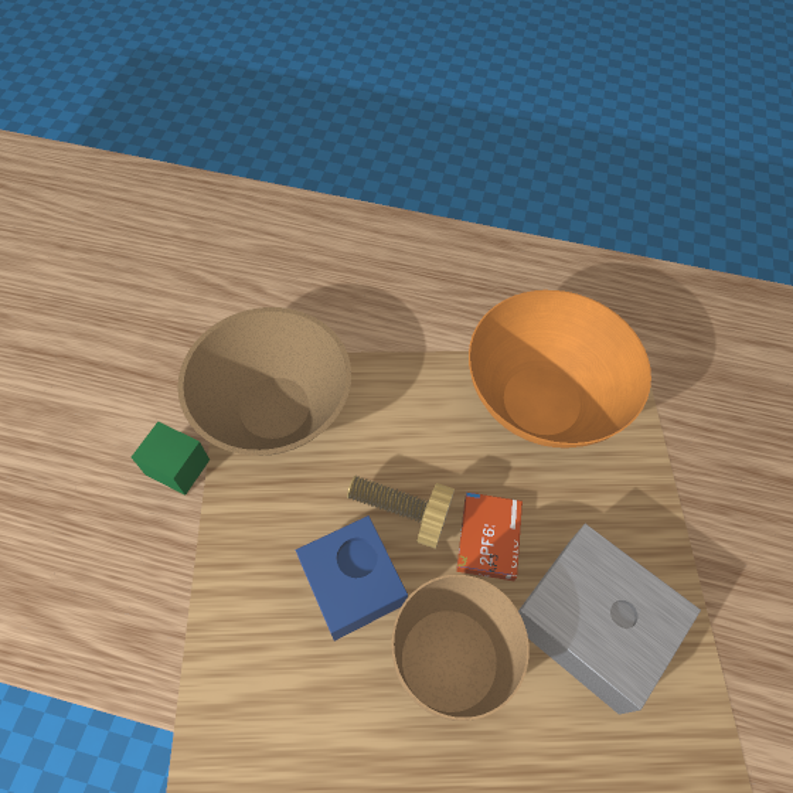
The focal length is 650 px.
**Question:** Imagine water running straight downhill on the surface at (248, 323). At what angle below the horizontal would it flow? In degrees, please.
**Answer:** 64°.

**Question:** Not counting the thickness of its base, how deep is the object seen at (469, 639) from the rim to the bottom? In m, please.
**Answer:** 0.074 metres.

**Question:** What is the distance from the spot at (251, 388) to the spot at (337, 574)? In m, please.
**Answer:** 0.195 metres.

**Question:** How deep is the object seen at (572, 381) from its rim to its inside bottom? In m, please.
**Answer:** 0.064 metres.

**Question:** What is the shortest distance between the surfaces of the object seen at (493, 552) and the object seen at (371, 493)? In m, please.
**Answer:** 0.011 metres.

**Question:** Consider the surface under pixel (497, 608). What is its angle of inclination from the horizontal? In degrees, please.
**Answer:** 86°.

